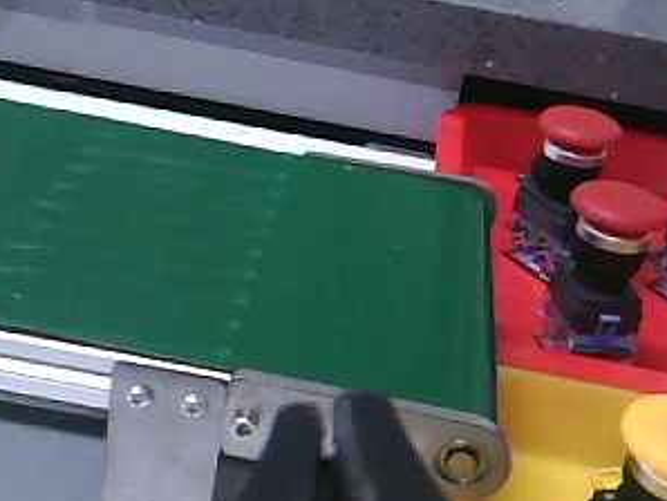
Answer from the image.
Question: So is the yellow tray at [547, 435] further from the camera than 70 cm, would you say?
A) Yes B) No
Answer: B

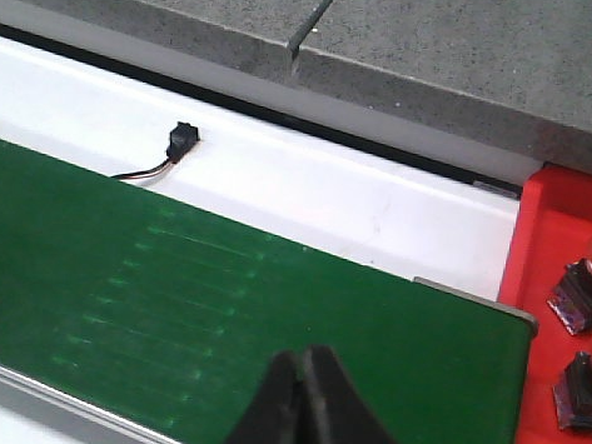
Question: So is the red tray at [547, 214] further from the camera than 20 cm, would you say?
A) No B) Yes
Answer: B

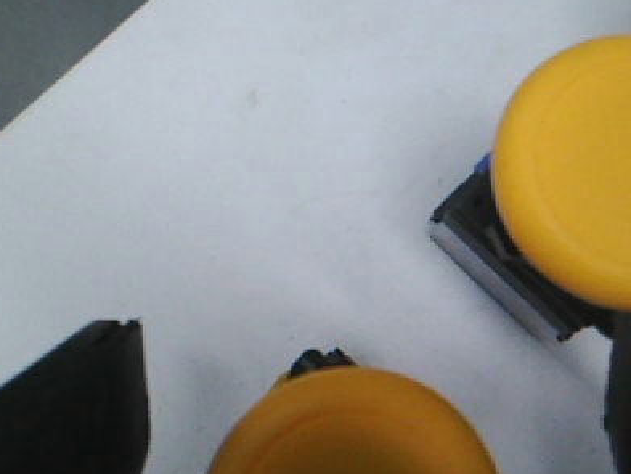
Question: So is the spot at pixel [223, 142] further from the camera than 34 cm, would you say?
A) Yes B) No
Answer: B

